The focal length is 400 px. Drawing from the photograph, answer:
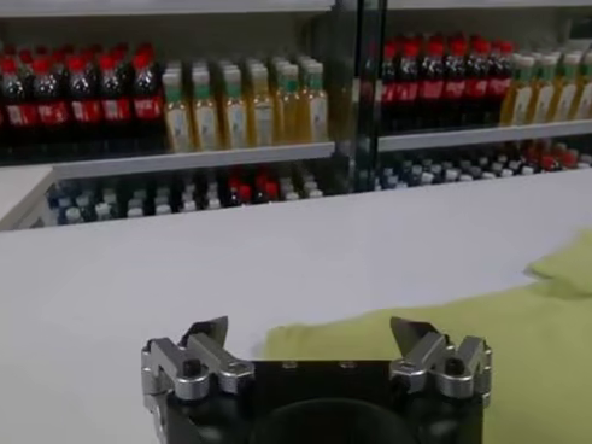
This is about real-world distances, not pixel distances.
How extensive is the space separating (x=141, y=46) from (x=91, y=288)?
2.810ft

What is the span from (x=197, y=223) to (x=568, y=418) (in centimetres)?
41.6

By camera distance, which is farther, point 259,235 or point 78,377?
point 259,235

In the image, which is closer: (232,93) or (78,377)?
(78,377)

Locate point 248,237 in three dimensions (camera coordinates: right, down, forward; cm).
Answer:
(-5.7, 1.8, 48.1)

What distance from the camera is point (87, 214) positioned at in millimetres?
1017

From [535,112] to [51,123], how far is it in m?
1.324

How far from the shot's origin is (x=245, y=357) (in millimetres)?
312

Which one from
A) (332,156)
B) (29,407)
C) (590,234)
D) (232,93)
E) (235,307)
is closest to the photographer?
(29,407)

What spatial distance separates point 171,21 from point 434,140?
0.828m

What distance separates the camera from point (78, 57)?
2.933 ft

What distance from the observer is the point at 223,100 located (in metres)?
0.998

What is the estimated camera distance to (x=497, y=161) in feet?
4.505

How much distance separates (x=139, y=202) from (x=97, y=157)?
6.98 inches

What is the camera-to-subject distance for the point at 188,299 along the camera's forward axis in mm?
376

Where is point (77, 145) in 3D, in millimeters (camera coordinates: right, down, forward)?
(-530, -185, 947)

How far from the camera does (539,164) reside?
132.1 cm

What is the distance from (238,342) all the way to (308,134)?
0.817 metres

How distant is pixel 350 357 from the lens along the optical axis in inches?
12.25

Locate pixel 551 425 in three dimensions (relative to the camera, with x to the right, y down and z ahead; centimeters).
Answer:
(16.5, 13.1, 25.7)

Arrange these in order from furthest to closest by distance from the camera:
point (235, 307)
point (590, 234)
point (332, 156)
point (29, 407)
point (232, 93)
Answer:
point (332, 156) → point (232, 93) → point (590, 234) → point (235, 307) → point (29, 407)

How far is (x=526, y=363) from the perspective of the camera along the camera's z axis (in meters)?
0.303

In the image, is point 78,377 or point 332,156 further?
point 332,156
